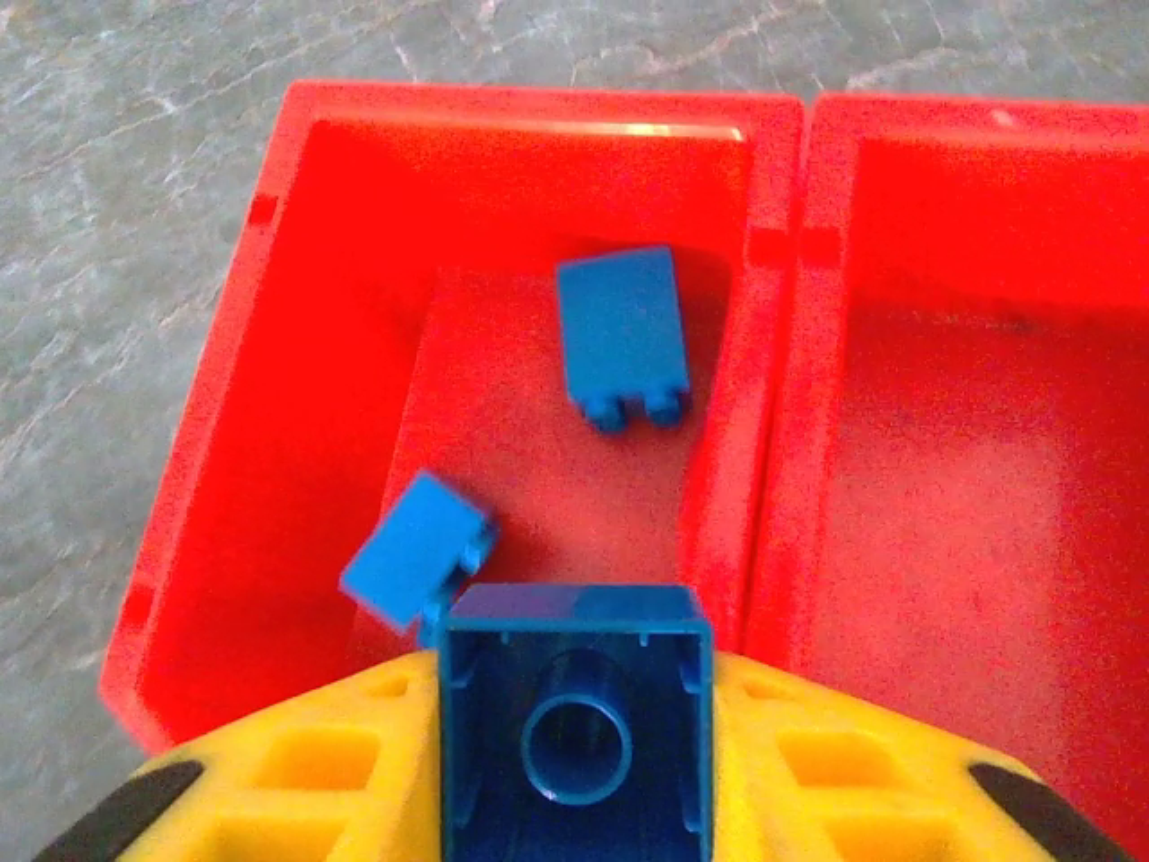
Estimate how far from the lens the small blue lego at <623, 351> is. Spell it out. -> one hundred eighty-two millimetres
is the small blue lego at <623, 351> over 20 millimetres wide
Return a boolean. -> true
